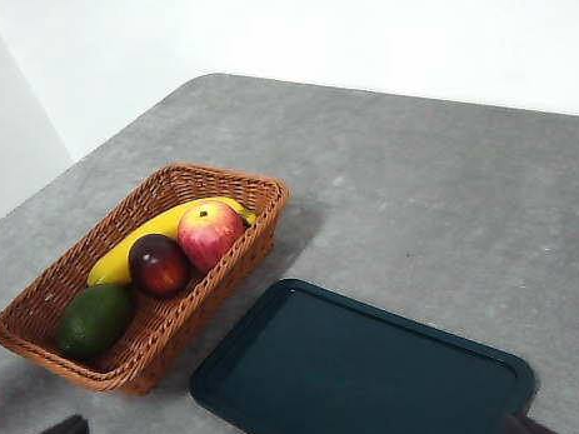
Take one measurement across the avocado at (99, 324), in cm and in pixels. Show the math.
Actual size: about 6.0 cm
Edge pixels: (73, 298), (116, 341)
Apparent size = sqrt((116 - 73)^2 + (341 - 298)^2) = 61 px
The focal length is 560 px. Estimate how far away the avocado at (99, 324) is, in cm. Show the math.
Distance = focal length * actual size / apparent size = 560 * 6.0 / 61 = 55.1 cm
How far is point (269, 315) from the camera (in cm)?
56.9
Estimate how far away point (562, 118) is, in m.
0.704
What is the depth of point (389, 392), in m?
0.476
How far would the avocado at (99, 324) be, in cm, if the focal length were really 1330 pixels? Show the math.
Distance = focal length * actual size / apparent size = 1330 * 6.0 / 61 = 130.8 cm
